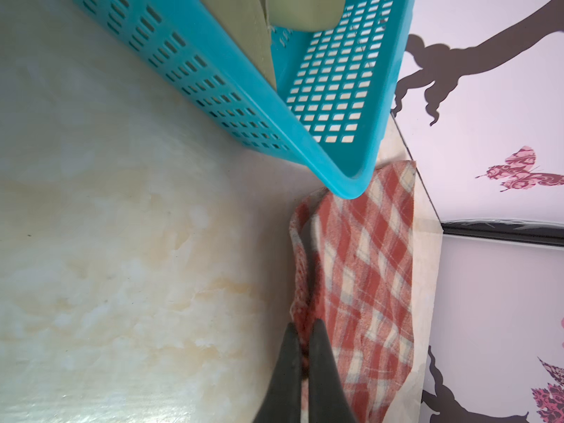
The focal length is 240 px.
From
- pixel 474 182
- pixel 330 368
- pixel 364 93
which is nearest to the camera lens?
pixel 330 368

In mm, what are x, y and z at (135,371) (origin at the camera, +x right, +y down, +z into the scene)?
(-96, 98, 168)

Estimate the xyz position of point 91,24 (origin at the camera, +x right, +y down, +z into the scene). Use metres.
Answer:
(-0.109, -0.100, 0.141)

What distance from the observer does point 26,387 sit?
136 mm

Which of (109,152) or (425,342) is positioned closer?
(109,152)

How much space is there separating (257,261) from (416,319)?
56.2 centimetres

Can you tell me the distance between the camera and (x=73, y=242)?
143 mm

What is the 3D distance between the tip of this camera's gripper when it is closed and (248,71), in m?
0.098

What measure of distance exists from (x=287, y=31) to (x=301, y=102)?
0.084 meters

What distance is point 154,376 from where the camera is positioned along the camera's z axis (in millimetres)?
177

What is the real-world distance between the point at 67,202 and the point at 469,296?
95.6 cm

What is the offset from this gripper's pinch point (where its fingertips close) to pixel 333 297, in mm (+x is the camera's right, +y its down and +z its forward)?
(59, 52, 199)

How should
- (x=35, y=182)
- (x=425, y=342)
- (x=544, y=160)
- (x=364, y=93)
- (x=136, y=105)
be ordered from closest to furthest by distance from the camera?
(x=35, y=182), (x=136, y=105), (x=364, y=93), (x=544, y=160), (x=425, y=342)

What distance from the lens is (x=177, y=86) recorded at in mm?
161

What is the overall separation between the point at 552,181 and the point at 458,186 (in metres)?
0.187

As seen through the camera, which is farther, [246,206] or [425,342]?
[425,342]

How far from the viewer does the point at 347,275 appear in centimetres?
31.3

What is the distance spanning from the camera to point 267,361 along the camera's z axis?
0.247 meters

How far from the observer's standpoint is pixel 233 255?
0.213 m

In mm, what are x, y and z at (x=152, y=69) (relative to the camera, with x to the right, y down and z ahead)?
(-86, -89, 162)

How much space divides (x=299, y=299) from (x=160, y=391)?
14.4 centimetres

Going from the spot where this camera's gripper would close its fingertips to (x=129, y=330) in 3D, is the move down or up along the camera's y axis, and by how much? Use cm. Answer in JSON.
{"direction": "down", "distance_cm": 2.4}

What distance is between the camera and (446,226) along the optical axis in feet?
2.718

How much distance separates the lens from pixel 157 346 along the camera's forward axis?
176mm

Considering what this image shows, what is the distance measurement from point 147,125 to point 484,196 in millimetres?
831

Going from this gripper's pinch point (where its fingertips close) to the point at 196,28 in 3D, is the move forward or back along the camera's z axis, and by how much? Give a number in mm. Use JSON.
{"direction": "back", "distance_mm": 21}

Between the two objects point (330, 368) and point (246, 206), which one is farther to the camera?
point (246, 206)
